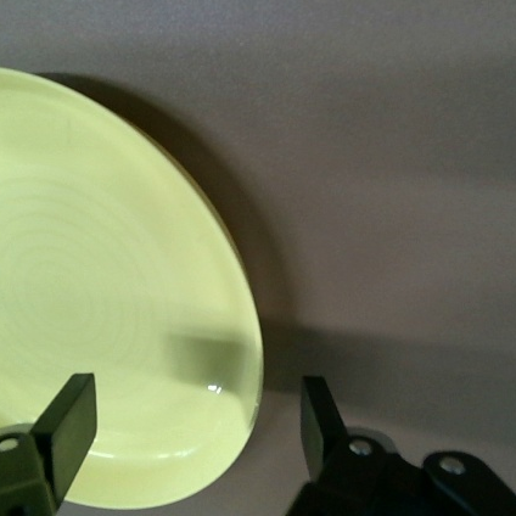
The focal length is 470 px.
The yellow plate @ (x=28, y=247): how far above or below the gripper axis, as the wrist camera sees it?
up: 4.9 centimeters
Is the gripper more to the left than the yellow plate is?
no
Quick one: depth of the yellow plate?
around 18.1 centimeters
